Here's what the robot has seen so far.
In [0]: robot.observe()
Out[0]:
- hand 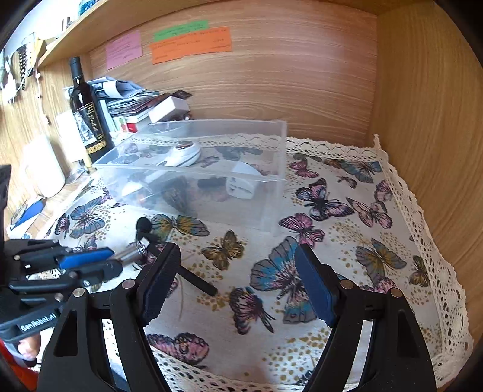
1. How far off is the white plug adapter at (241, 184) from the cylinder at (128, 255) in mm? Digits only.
124
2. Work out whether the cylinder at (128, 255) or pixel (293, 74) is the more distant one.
pixel (293, 74)
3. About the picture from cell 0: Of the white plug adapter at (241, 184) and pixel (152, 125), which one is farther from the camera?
pixel (152, 125)
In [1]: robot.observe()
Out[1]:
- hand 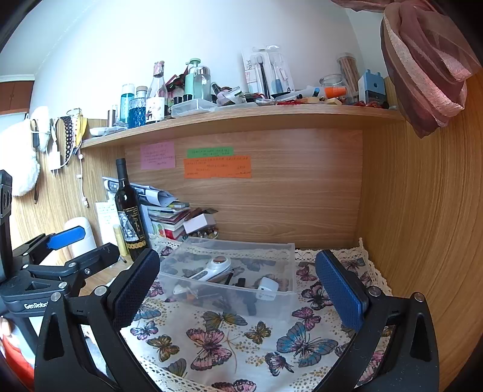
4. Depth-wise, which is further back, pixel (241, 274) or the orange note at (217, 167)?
orange note at (217, 167)
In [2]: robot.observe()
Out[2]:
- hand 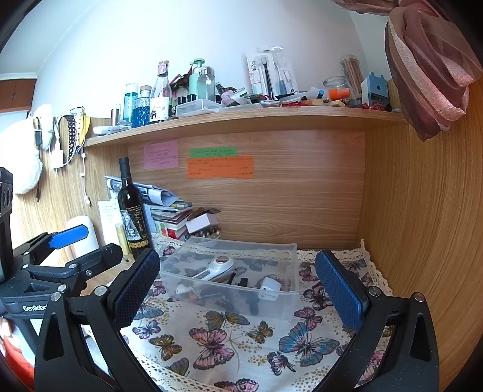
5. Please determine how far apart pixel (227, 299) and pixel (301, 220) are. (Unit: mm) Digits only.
319
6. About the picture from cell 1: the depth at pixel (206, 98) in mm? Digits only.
382
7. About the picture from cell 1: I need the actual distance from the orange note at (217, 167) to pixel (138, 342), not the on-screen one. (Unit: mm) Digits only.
471
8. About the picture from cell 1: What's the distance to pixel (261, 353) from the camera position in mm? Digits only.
205
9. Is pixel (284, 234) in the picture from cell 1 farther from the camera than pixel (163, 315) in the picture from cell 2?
Yep.
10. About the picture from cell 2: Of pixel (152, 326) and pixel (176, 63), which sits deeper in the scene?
pixel (176, 63)
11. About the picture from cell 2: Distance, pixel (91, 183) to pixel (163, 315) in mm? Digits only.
441
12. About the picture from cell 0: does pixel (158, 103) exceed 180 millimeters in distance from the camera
Yep.
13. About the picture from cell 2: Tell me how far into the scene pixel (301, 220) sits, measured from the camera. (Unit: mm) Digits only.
507
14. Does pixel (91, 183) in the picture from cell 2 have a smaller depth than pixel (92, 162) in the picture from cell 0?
Nope.
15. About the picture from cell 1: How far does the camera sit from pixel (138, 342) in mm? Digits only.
204
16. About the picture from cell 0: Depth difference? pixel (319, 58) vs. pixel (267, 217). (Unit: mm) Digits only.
79
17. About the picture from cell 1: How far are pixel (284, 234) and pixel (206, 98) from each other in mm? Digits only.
425
